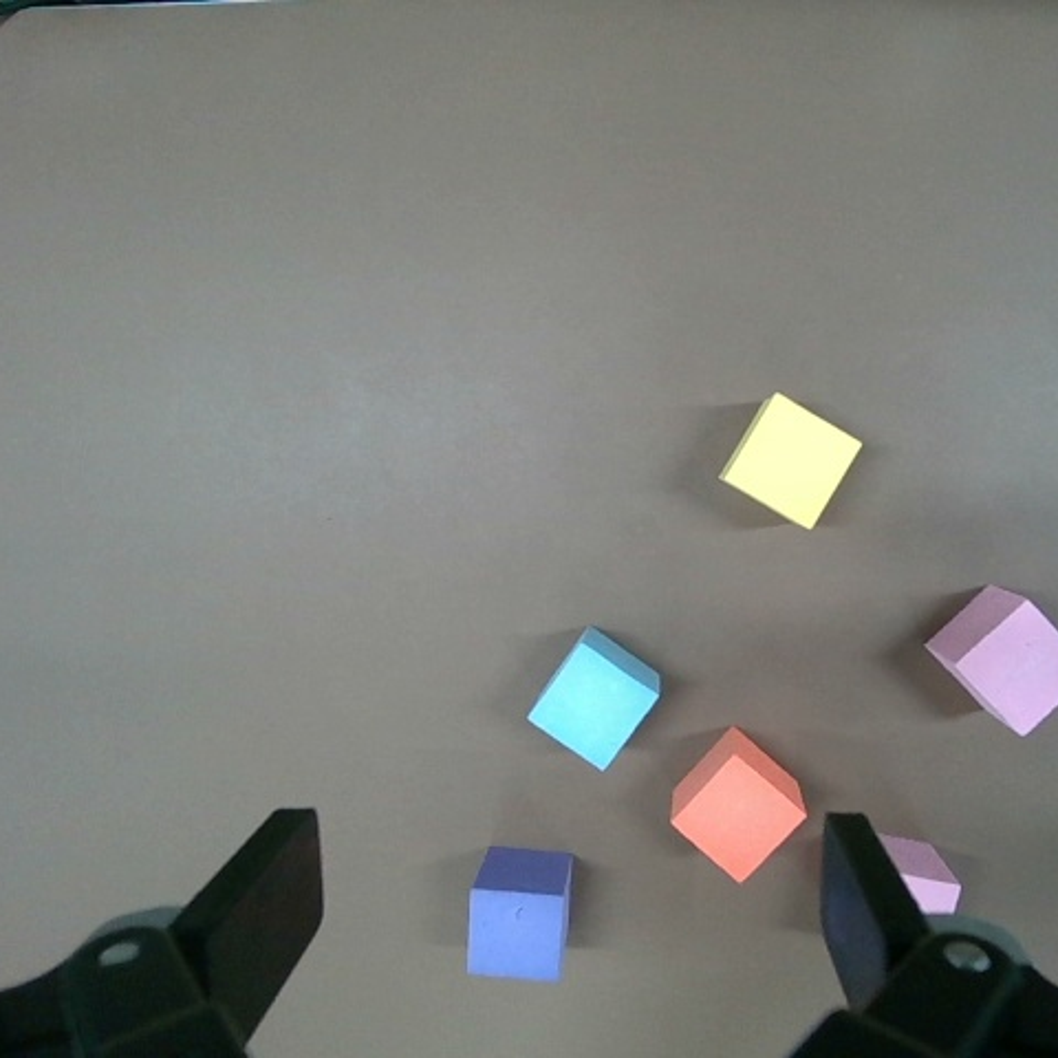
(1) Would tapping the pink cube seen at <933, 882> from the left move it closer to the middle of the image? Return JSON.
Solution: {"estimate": "no"}
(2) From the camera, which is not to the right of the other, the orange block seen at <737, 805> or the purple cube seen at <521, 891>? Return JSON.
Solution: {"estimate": "the purple cube"}
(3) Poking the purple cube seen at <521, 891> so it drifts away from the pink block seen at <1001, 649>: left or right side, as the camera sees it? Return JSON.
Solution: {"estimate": "right"}
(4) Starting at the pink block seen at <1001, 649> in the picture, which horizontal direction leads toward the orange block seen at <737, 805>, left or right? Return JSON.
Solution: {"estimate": "left"}
